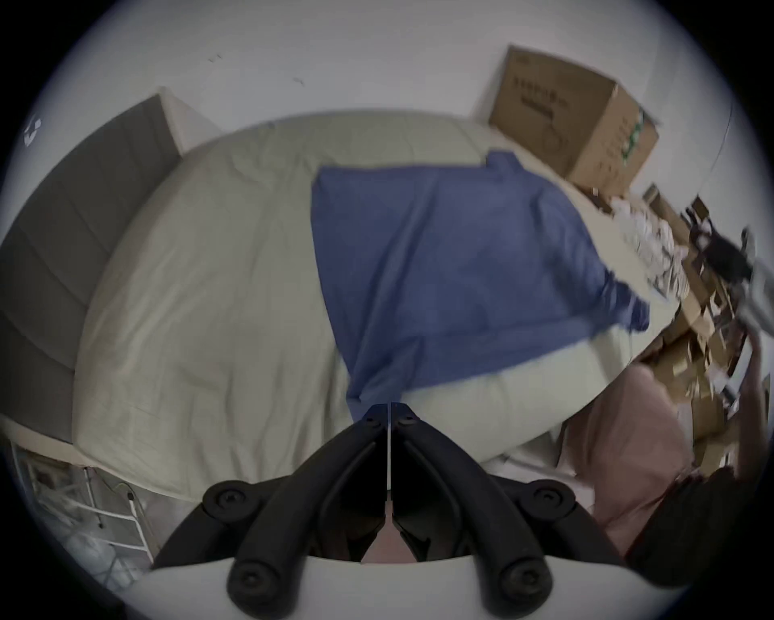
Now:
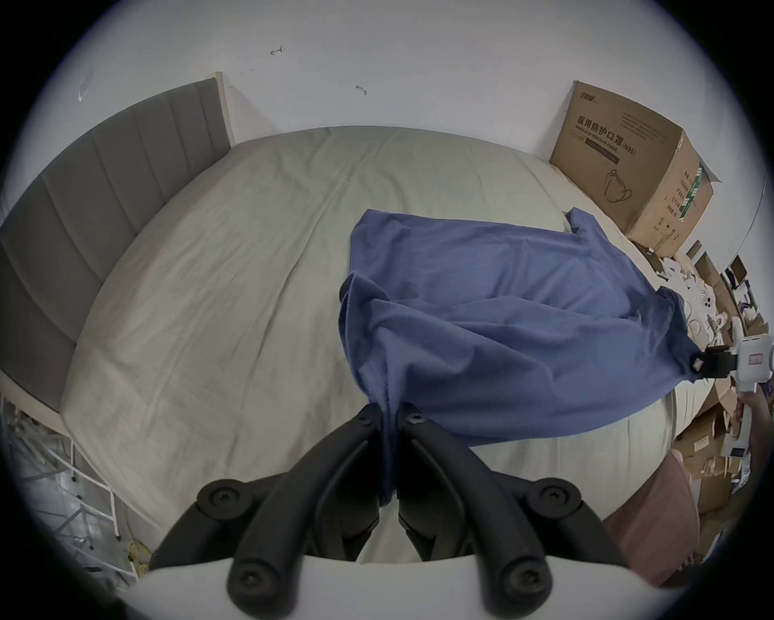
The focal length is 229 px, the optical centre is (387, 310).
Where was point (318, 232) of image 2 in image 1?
[275, 216]
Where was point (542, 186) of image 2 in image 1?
[475, 146]
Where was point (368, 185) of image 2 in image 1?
[312, 170]
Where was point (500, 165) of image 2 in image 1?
[435, 133]
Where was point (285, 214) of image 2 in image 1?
[244, 207]
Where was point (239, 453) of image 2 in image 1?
[238, 394]
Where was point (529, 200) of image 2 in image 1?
[460, 161]
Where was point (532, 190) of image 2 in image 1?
[464, 151]
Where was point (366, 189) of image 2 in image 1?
[310, 174]
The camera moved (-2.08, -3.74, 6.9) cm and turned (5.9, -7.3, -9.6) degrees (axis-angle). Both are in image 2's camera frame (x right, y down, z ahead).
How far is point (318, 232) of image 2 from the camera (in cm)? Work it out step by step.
Same point in image 1: (275, 216)
Lens distortion: too large to triangulate
Depth by eye ≈ 30.0 cm
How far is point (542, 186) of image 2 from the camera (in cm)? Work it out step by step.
Same point in image 1: (475, 146)
Lens distortion: too large to triangulate
Depth by eye ≈ 51.2 cm
